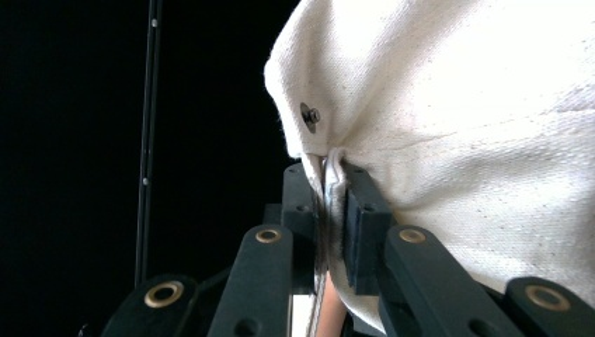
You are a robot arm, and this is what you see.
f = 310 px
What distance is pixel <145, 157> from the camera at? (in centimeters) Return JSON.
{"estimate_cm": 104}
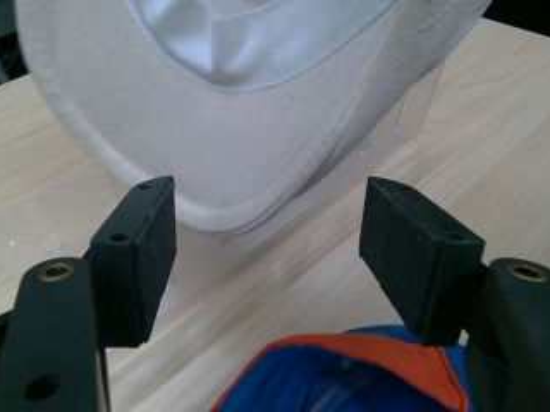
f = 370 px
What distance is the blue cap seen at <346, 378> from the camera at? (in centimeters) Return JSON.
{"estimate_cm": 17}
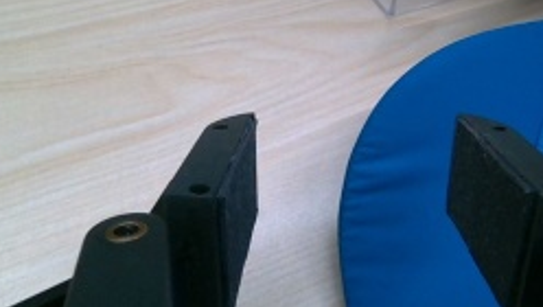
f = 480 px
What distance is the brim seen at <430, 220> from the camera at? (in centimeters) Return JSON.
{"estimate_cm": 14}
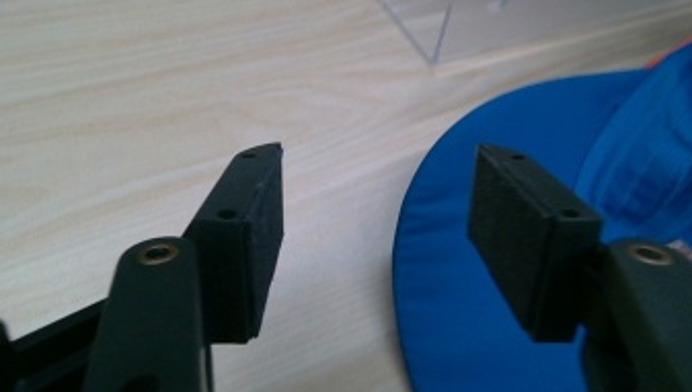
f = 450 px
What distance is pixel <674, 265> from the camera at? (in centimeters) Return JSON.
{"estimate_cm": 7}
